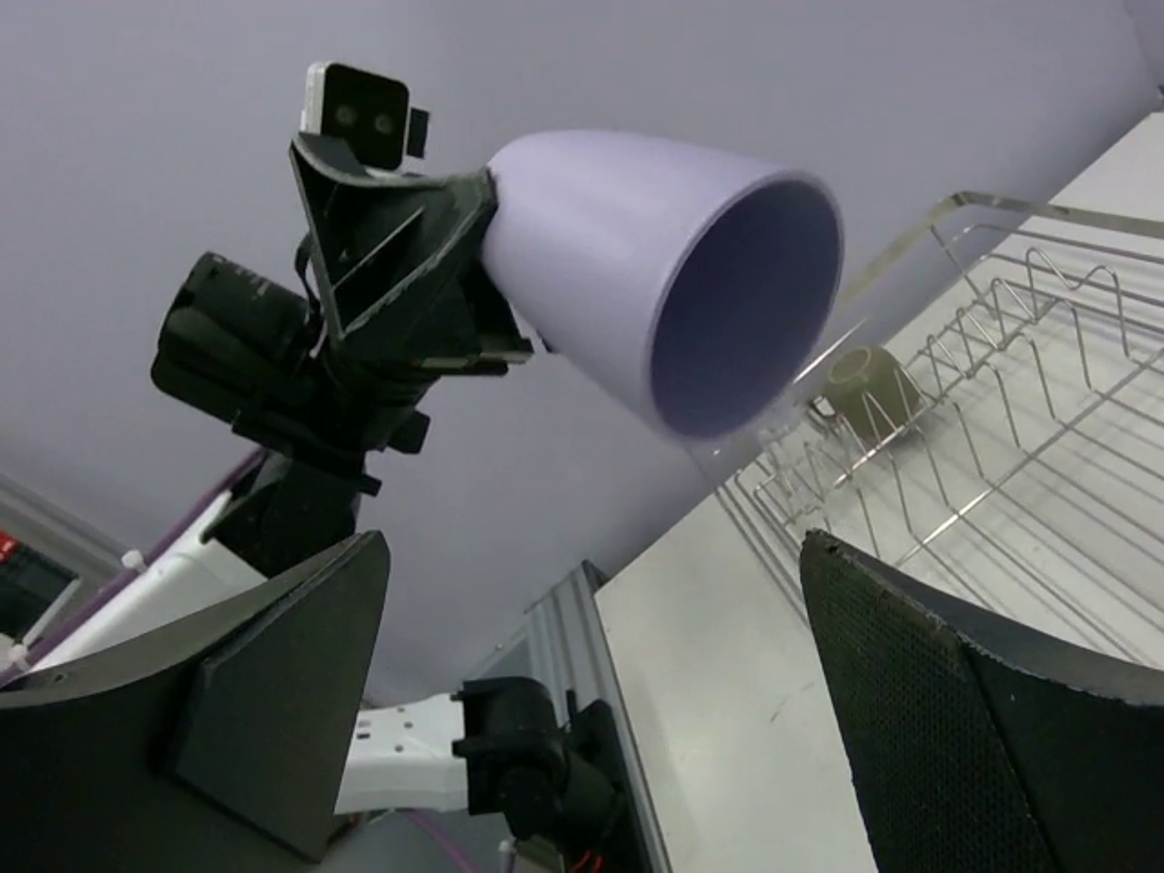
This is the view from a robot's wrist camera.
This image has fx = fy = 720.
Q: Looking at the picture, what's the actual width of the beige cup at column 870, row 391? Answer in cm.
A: 7.8cm or so.
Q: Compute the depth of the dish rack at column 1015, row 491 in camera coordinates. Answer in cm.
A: Somewhere near 48.6cm.
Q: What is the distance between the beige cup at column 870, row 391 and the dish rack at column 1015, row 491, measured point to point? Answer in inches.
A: Roughly 5.0in in a straight line.
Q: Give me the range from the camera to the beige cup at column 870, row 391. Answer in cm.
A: The beige cup at column 870, row 391 sits about 56.1cm away.
